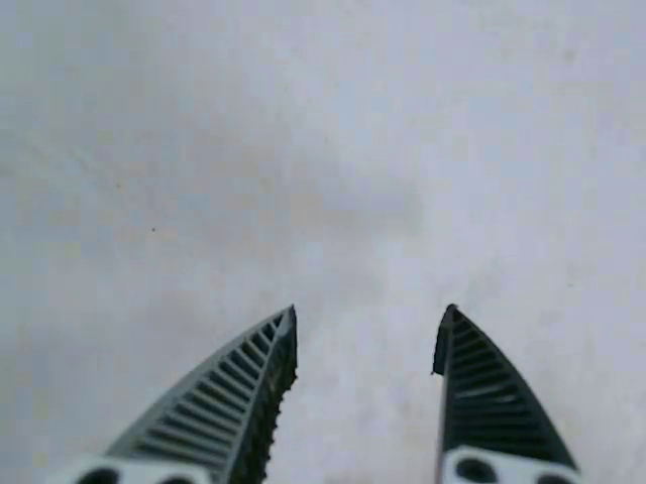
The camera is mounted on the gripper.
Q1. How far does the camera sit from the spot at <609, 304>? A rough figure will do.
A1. About 0.17m.

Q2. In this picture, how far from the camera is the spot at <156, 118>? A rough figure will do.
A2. About 0.16m.

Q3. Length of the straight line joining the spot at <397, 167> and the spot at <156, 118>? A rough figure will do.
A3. About 0.08m.

